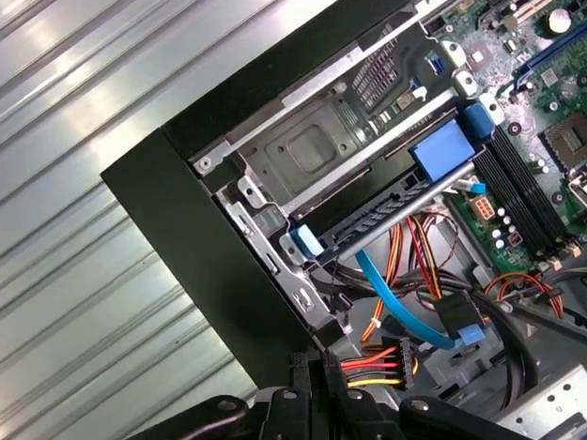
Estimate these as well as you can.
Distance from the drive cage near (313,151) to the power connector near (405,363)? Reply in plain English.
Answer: About 8.4 in, straight-line.
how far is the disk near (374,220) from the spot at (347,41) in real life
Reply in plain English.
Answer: That's roughly 3.5 in.
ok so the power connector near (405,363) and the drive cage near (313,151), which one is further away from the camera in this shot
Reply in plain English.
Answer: The farther one is the drive cage.
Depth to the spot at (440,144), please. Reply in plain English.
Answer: Maybe 7.4 in.
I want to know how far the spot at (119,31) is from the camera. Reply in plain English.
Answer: Its depth is about 13.2 in.
